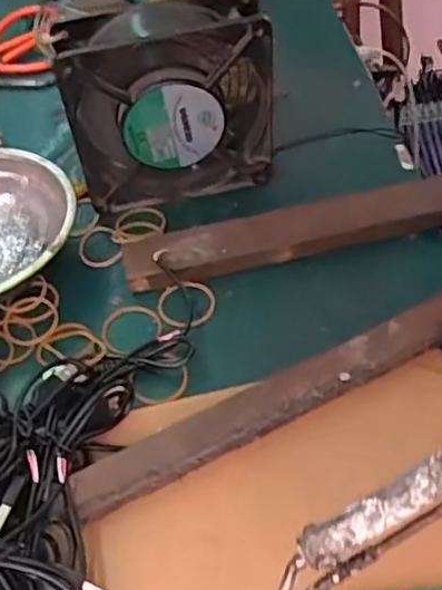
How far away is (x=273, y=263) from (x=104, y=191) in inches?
4.74

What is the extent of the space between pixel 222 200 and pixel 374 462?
0.201m

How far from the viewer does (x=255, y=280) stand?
39.7cm

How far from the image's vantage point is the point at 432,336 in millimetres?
339

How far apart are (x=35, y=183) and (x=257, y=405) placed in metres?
0.214

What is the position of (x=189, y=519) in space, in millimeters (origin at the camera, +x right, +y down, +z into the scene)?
(-14, 100, 300)

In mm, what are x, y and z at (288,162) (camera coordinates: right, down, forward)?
(44, -88, 444)

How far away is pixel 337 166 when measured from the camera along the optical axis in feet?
1.485

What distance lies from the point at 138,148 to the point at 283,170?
10.1cm

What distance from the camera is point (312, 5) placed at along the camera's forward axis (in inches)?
25.85

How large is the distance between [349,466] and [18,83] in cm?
40.7

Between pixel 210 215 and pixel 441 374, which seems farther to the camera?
pixel 210 215

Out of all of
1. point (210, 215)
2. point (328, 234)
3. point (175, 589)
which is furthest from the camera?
point (210, 215)

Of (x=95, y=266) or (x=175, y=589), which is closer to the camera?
(x=175, y=589)

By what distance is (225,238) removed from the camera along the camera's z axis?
395 mm

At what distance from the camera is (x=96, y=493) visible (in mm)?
296

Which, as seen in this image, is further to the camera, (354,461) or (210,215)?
(210,215)

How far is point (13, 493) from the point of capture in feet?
0.964

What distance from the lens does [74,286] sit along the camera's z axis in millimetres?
418

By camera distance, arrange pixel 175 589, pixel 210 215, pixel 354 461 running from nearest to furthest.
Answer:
1. pixel 175 589
2. pixel 354 461
3. pixel 210 215

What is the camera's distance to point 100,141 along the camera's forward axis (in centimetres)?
43.5

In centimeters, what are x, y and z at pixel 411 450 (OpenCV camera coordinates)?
(8.8, 7.2, 31.8)
